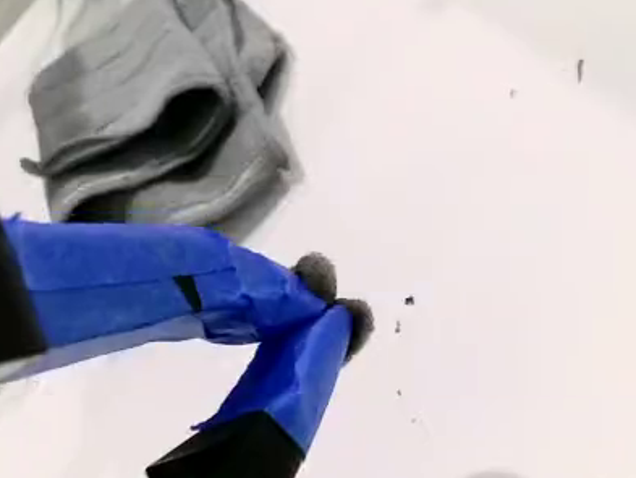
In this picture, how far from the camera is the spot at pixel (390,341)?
about 0.206m
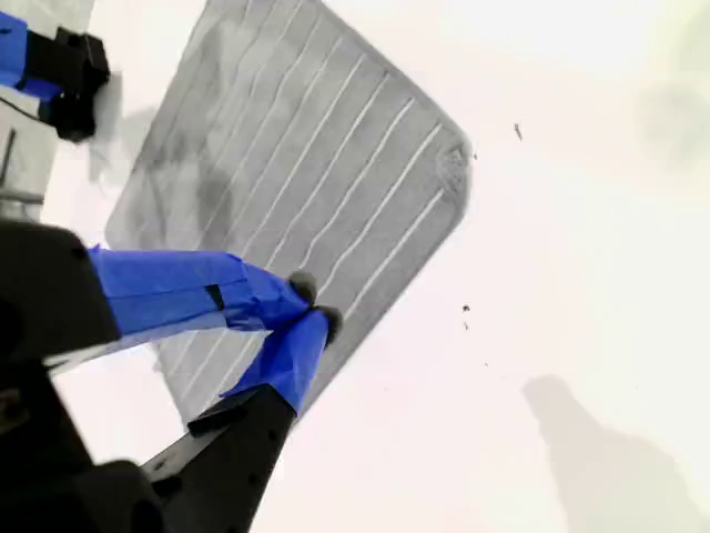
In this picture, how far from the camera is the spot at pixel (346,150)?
about 0.294m
